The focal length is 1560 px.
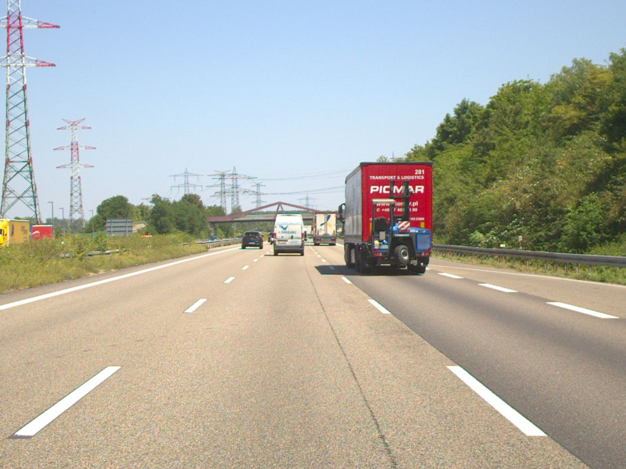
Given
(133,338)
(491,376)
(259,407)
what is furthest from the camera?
(133,338)

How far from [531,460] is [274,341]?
10981mm

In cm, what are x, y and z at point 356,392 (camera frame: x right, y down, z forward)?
(41, 148, 1466)

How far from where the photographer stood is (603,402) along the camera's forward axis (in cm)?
1387

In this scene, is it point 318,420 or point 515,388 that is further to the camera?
point 515,388

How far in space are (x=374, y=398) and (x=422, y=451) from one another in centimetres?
343

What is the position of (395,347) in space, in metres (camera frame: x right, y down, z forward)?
(1.07, 1.46, 20.23)

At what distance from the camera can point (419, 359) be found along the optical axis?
60.4 ft

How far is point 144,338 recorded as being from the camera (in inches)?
863

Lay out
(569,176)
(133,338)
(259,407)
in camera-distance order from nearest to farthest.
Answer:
(259,407) → (133,338) → (569,176)

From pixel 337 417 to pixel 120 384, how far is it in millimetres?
3341

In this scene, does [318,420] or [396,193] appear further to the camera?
[396,193]

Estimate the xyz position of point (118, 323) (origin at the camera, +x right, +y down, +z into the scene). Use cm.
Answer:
(-319, 144, 2544)

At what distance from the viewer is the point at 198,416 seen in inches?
506

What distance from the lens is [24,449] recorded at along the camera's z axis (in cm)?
1077

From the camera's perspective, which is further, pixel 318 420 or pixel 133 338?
pixel 133 338

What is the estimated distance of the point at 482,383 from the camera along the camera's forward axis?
611 inches

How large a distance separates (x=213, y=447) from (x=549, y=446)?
236 centimetres

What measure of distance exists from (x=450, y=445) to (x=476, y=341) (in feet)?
33.8

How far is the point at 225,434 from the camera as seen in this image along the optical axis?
11.6 m

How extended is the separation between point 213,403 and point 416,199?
41.3m

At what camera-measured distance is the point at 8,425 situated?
12.1 meters

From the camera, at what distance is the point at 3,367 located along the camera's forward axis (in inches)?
677
